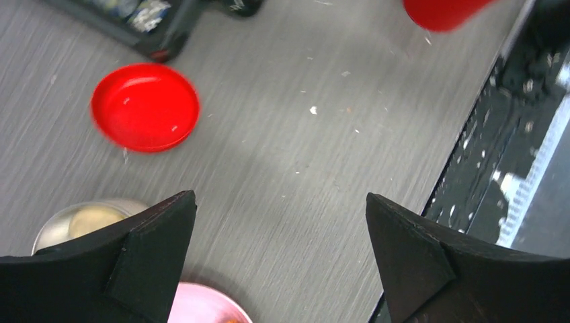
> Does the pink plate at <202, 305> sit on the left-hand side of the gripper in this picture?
yes
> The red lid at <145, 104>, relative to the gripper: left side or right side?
left
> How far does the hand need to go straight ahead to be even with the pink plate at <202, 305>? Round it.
1 cm
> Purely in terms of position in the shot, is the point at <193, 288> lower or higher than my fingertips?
lower
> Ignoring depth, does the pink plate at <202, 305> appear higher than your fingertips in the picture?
no
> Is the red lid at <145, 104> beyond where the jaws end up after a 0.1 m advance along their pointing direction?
yes
